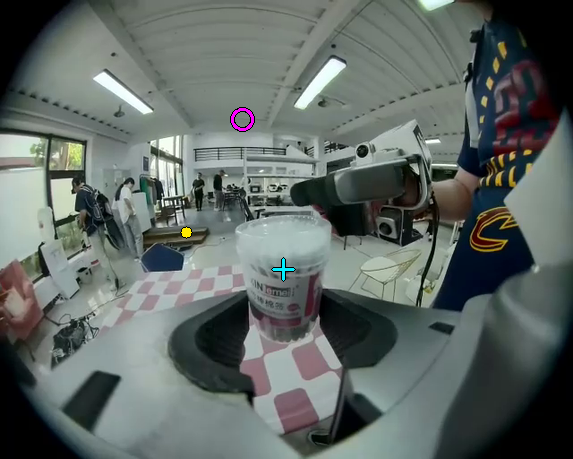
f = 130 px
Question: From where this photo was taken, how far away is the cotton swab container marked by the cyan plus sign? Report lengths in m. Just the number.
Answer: 0.06

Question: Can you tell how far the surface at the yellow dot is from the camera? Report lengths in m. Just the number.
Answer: 2.77

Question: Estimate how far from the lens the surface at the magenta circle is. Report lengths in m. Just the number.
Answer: 2.77

